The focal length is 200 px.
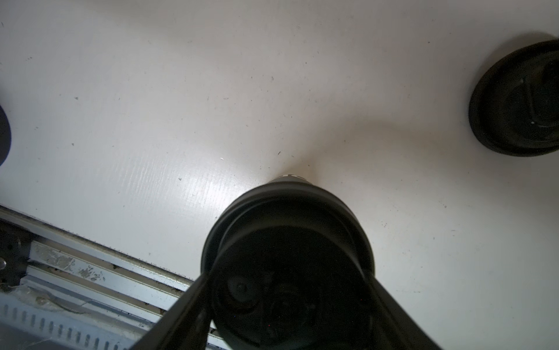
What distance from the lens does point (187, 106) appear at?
194 mm

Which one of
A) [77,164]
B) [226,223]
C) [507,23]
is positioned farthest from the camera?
[77,164]

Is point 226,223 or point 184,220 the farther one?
point 184,220

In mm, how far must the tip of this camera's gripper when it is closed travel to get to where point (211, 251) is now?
38

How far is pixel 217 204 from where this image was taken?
0.681 ft

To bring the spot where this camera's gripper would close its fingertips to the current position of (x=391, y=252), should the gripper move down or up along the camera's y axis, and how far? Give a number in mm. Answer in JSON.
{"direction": "down", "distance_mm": 32}

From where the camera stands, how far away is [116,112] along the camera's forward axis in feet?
0.645

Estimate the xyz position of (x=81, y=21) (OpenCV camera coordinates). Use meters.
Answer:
(-0.195, -0.131, 0.185)

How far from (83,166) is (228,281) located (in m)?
0.235

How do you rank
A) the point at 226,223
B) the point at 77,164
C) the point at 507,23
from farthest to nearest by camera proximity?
the point at 77,164 → the point at 507,23 → the point at 226,223

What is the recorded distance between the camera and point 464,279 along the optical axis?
0.697 ft

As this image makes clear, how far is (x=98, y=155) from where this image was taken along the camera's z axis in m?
0.204

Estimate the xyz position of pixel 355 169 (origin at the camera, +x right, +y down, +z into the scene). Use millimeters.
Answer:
(70, 0, 199)

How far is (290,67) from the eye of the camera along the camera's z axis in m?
0.186

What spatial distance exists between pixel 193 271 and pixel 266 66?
21.8 centimetres

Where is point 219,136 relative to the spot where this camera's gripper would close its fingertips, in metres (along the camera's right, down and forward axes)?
(-0.066, -0.082, 0.103)

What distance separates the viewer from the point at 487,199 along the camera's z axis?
20.0cm

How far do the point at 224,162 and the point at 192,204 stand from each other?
0.186 feet

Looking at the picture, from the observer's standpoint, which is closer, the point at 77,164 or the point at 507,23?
the point at 507,23

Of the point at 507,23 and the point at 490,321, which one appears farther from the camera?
the point at 490,321

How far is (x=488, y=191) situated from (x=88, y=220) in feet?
1.391

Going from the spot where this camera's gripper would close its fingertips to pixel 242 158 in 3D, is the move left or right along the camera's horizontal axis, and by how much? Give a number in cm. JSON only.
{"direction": "left", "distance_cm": 4.4}

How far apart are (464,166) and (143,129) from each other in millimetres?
324

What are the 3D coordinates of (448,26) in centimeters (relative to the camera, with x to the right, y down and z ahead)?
(14.8, -12.2, 17.8)

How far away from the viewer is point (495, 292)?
8.41 inches

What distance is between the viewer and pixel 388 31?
180mm

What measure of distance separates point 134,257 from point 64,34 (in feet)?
0.721
